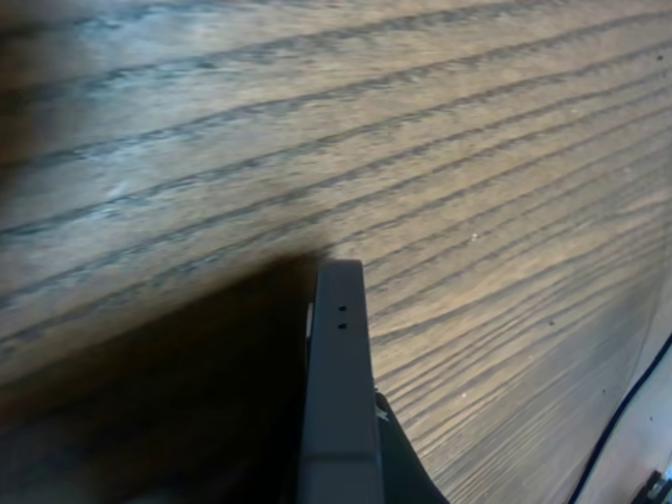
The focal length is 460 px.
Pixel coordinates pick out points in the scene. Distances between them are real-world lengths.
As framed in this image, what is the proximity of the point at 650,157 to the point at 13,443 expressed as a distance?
0.713 feet

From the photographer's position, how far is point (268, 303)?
0.277ft

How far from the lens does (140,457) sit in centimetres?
7.8

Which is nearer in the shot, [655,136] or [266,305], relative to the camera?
[266,305]

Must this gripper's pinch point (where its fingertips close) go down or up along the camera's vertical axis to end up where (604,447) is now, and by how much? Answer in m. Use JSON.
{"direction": "down", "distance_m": 0.094}

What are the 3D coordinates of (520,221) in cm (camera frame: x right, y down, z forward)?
(5.4, -0.9, 13.2)

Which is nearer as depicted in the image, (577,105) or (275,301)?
(275,301)

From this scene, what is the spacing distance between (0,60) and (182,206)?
2.7 centimetres

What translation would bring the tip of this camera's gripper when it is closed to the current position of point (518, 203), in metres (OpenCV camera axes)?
(0.051, -0.048, 0.033)

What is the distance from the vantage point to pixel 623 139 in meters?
0.158

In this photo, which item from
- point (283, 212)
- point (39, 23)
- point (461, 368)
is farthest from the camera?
point (461, 368)

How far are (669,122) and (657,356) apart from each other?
17.6 centimetres

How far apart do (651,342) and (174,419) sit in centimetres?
30.9

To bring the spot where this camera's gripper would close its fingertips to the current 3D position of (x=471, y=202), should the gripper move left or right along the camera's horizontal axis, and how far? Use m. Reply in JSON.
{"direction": "right", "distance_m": 0.033}

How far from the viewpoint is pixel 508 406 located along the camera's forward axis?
17.2 centimetres

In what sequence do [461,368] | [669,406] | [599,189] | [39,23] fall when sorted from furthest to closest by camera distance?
[669,406], [599,189], [461,368], [39,23]

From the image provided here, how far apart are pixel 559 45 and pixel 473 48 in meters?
0.035

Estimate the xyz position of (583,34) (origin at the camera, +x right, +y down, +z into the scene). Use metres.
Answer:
(0.067, -0.059, 0.121)

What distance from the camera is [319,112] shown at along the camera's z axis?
78 millimetres

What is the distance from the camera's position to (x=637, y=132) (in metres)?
0.164

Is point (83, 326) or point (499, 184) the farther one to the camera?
point (499, 184)

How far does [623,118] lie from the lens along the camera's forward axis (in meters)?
0.153

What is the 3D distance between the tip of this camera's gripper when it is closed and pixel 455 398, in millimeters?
61

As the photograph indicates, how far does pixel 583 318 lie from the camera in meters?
0.190

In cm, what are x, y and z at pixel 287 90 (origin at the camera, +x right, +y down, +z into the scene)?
(-0.8, -2.6, 7.3)

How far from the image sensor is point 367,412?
5.1 cm
